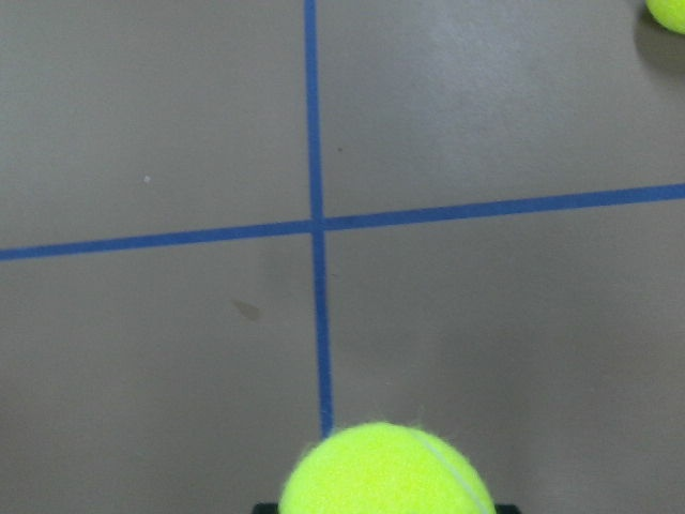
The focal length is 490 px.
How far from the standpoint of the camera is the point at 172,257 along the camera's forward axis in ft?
1.305

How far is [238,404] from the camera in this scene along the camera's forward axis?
36.8cm

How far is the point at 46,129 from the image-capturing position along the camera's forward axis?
445 millimetres

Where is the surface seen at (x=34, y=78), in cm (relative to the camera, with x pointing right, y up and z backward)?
(-28.7, 16.4, -45.8)

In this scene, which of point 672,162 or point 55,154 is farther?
point 55,154

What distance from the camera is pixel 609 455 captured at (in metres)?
0.311

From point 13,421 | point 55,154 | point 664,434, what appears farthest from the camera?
point 55,154

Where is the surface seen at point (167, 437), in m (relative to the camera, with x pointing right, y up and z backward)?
(-0.133, -0.139, -0.375)

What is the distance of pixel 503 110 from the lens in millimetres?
360

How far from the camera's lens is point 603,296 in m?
0.326

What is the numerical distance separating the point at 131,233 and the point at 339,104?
0.662 ft

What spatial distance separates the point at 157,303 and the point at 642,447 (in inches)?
14.01

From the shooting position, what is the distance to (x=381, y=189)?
0.370m

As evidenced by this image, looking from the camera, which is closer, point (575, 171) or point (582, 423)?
point (582, 423)

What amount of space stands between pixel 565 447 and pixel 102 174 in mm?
414

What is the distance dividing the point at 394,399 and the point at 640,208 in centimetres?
21.1

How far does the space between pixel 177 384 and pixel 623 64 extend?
402 millimetres

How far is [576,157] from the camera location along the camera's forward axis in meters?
0.344

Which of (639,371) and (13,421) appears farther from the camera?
(13,421)

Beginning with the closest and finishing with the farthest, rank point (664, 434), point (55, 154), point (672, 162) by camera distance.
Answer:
point (664, 434) → point (672, 162) → point (55, 154)

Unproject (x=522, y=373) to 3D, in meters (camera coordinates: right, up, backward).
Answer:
(0.120, -0.079, -0.329)

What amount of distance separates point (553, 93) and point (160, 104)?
1.037ft

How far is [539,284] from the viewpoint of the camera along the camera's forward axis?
1.102 ft
